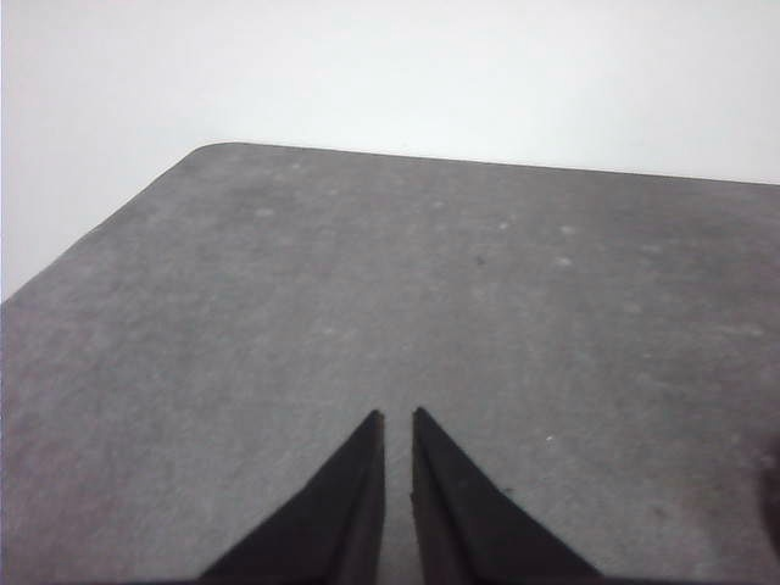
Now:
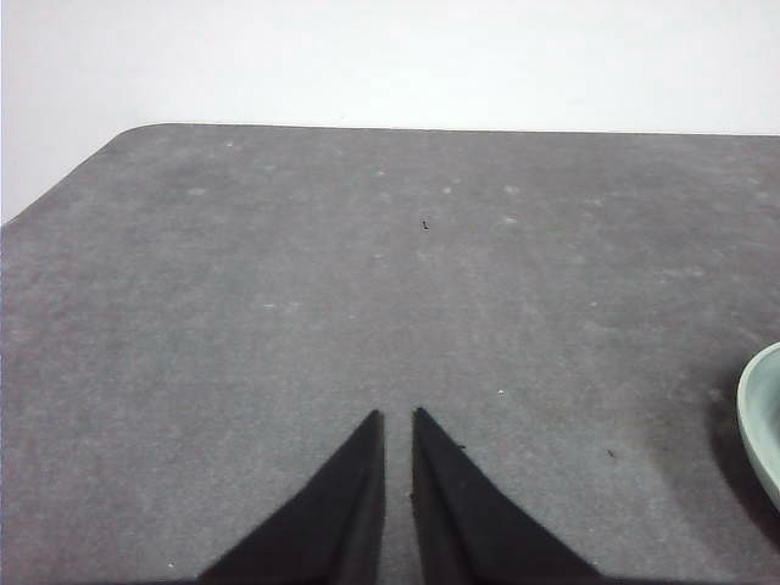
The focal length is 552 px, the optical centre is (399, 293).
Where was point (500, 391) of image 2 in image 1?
[549, 438]
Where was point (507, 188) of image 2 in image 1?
[564, 228]
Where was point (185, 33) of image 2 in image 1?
[264, 60]
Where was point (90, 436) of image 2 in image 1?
[160, 445]
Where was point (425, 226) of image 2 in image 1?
[481, 261]
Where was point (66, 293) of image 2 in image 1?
[142, 303]
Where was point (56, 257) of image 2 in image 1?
[134, 268]
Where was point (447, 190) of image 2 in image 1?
[504, 226]
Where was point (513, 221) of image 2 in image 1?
[569, 262]
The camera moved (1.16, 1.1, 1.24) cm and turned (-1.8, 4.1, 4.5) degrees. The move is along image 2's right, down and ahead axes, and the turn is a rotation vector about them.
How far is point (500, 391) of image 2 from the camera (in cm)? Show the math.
In image 1: (549, 438)
Lens distortion: small
With the camera's turn undone = (549, 438) rotated by (1.8, -4.1, -4.5) degrees = (516, 407)
Shift in x = 516 - 500 = 16 px
Pixels from centre = 516 - 399 = 117 px
Depth = (focal length * move right - pixels from centre * move ahead) / shift = (552 * 1.16 - 117 * 1.24) / 16 = (640.32 - 145.08) / 16 = 495.24 / 16 = 31.0 cm
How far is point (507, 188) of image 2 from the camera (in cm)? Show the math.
In image 1: (564, 228)
Lens distortion: small
With the camera's turn undone = (564, 228) rotated by (1.8, -4.1, -4.5) degrees = (516, 201)
Shift in y = 201 - 188 = 13 px
Pixels from centre = 201 - 293 = -92 px
Depth = (focal length * move down - pixels from centre * move ahead) / shift = (552 * 1.1 - (-92) * 1.24) / 13 = (607.2 - (-114.08)) / 13 = 721.28 / 13 = 55.5 cm
